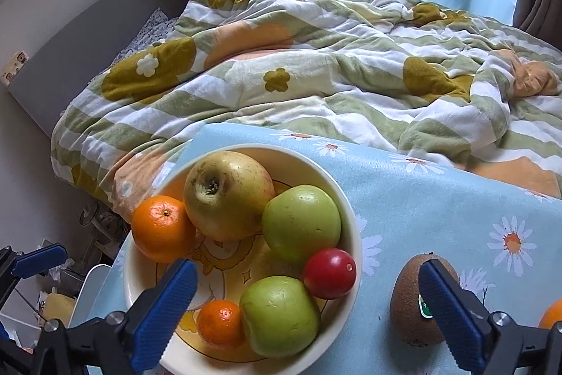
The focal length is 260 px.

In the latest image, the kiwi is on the right.
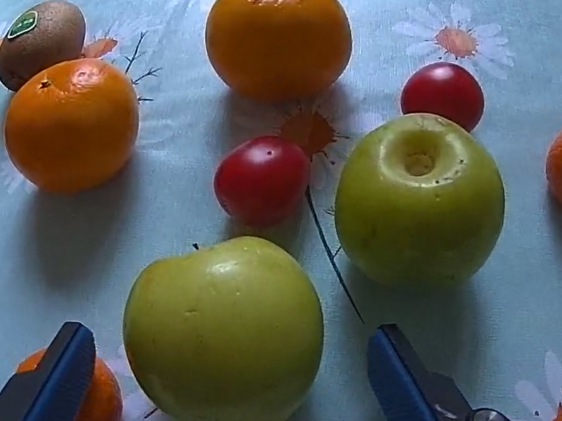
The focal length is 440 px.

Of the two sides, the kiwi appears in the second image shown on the left.
